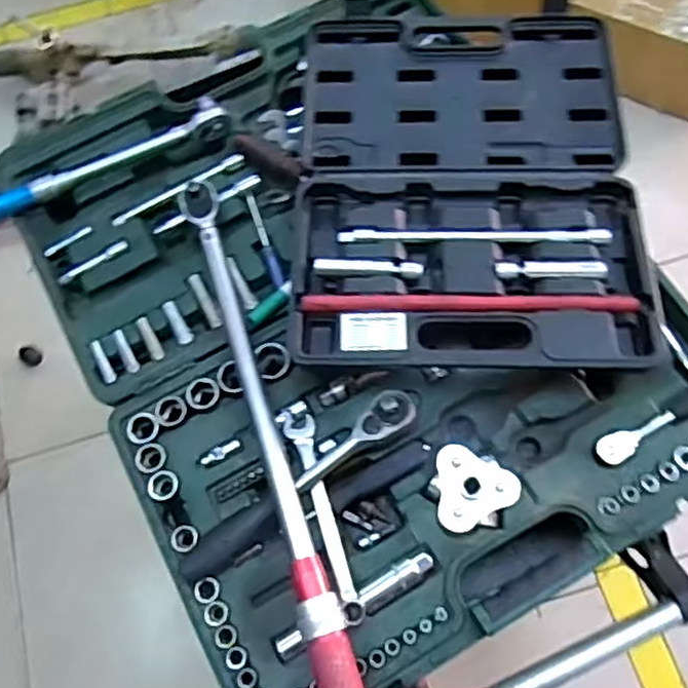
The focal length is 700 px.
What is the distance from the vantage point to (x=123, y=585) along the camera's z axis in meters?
1.49

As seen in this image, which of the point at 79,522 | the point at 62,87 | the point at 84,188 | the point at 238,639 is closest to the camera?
the point at 238,639

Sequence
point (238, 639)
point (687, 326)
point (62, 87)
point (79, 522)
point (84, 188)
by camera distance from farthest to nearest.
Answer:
point (62, 87) > point (79, 522) > point (84, 188) > point (687, 326) > point (238, 639)

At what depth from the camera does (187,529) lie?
62.8cm

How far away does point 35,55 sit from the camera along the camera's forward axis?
1.84 metres

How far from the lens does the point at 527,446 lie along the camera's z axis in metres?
0.66

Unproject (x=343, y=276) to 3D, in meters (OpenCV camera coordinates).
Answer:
(0.000, -0.062, 0.645)

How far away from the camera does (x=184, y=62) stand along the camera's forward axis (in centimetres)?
186.1

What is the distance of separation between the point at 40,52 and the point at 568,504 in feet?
5.97

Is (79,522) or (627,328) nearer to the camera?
(627,328)

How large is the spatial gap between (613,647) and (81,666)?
3.870 ft

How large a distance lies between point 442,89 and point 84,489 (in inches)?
47.24

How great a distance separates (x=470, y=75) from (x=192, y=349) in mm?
416

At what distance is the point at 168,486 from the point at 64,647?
1023 mm

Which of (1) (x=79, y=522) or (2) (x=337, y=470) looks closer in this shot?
(2) (x=337, y=470)

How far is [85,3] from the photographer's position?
190.8 centimetres

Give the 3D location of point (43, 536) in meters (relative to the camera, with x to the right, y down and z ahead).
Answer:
(-0.647, 0.414, 1.516)

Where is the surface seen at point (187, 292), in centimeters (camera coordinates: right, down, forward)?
(-16.1, -5.3, 71.8)

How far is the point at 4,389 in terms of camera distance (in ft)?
5.35

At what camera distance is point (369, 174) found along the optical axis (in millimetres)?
701

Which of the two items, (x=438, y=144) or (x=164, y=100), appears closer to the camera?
(x=438, y=144)

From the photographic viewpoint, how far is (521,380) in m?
0.66

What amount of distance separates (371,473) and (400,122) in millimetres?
368
